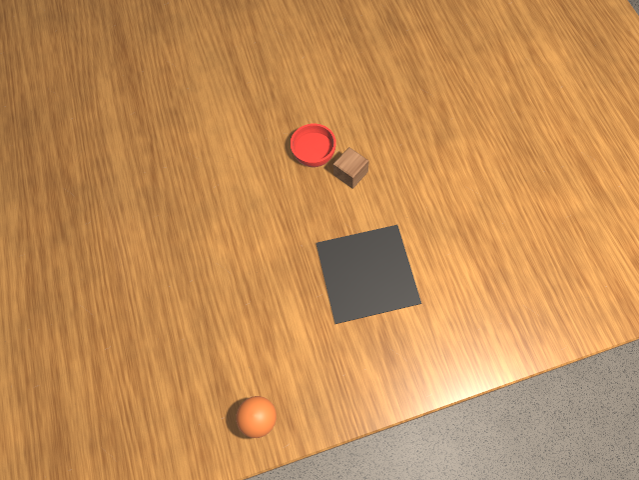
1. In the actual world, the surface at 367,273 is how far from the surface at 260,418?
8 inches
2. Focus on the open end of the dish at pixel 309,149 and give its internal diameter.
2 inches
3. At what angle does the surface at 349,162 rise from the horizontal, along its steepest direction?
0 degrees
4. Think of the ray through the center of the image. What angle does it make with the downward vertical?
23 degrees
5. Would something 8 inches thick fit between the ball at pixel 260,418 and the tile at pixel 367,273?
no
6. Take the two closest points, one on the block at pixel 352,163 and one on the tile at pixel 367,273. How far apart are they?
2 inches
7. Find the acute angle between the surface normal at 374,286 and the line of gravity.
0 degrees
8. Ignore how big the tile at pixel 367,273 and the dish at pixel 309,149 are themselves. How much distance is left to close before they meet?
4 inches
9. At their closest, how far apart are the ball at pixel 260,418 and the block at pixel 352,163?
10 inches
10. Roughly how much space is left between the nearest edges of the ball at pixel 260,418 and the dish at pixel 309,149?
11 inches
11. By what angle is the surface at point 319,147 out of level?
0 degrees
